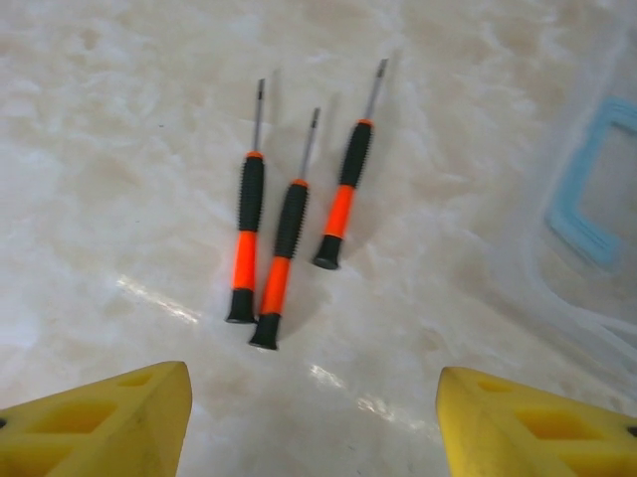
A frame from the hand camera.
Q: Which is at a greater distance from the camera, the spot at (57, 201) or the spot at (514, 393)? Tell me briefly.
A: The spot at (57, 201), it's more distant.
Q: Any idea how far the spot at (600, 419) is from the worktop at (120, 119), in inches? A rough figure will do. Tell me briefly.
A: Just about 9 inches.
Q: For this image, determine the depth of the spot at (323, 355). I need it in inches. A rough figure will do. Tell me briefly.
A: That's 8 inches.
Q: Compare the depth of the spot at (600, 419) and the worktop at (120, 119); which is closer to the camera? Tell me briefly.
A: The spot at (600, 419) sits closer.
Q: Can you see whether the spot at (620, 133) or the spot at (155, 337) is farther from the camera? Tell me briefly.
A: The spot at (620, 133) is further.
Q: What's the straight distance from the spot at (514, 393) over to the spot at (620, 133), in inches? A rough figure will do. Tell me briefly.
A: Around 12 inches.
Q: How far off is the spot at (266, 260) from whoever took this picture, in inches? A rough figure will do. Tell me briefly.
A: The camera is 9 inches from the spot at (266, 260).
Q: The spot at (57, 201) to the spot at (266, 260), how far, in inches? A rough figure will do. Tell me briefly.
A: Around 4 inches.
